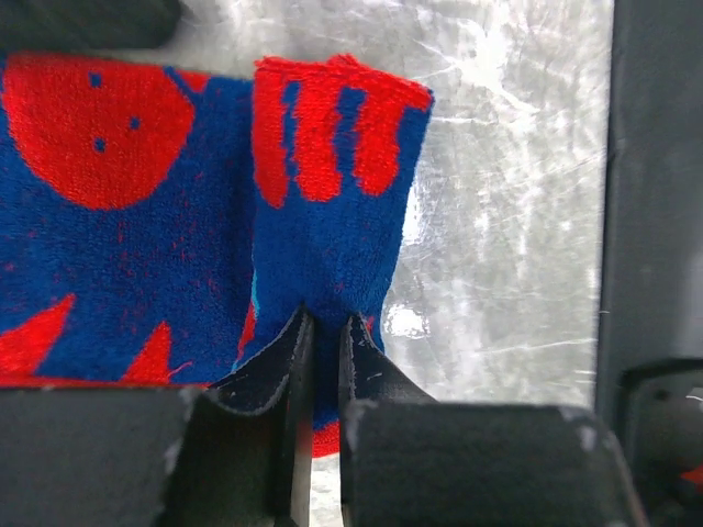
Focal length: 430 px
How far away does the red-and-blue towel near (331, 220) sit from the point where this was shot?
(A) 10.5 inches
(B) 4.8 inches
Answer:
B
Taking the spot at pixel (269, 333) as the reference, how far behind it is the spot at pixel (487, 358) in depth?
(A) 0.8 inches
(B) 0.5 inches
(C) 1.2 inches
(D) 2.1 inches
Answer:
D
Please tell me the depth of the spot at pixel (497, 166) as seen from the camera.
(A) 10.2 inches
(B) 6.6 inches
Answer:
B
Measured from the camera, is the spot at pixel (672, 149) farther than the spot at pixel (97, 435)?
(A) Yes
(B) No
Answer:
A
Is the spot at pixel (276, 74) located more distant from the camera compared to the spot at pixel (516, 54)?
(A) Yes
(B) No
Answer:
B
